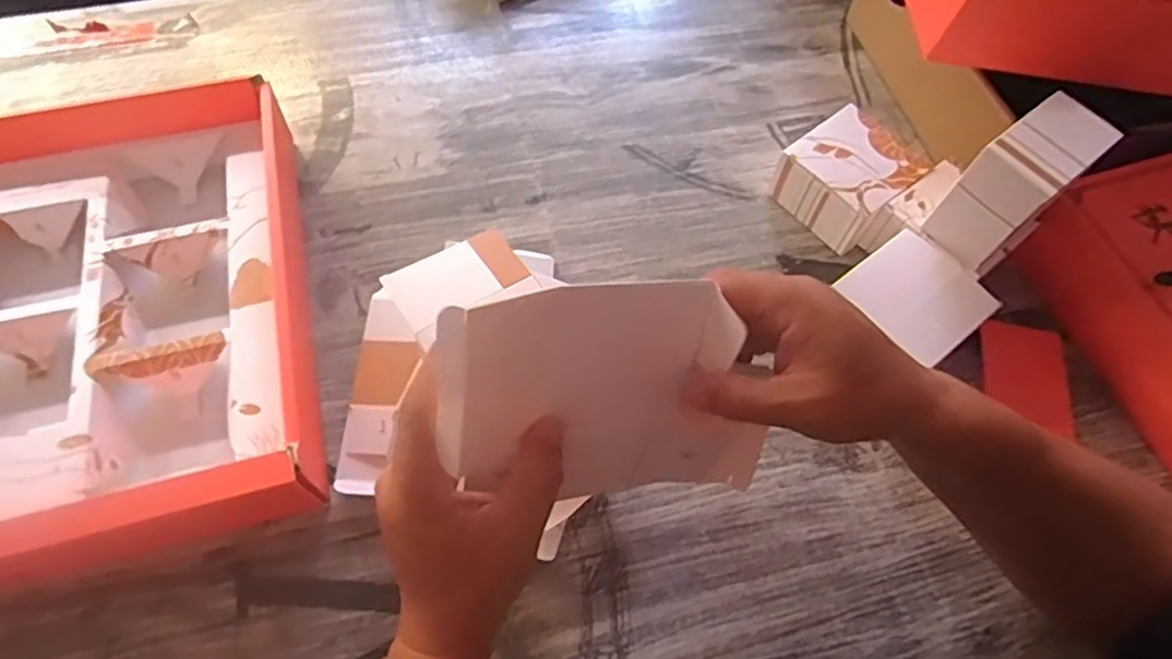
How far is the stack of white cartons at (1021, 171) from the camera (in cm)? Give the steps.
Endpoints: (940, 248), (1089, 109)
True size ≈ 14.1 cm
Size in the image = √((1089 - 940)² + (248 - 109)²) = 204 px
Focal length ≈ 670 px
Distance = focal length · true size / size in the image = 670 · 14.1 / 204 = 46.3 cm
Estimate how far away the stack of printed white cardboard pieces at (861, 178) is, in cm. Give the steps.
Endpoints: (796, 220), (887, 129)
True size ≈ 10.5 cm
Size in the image = √((887 - 796)² + (220 - 129)²) = 129 px
Distance = focal length · true size / size in the image = 670 · 10.5 / 129 = 54.5 cm
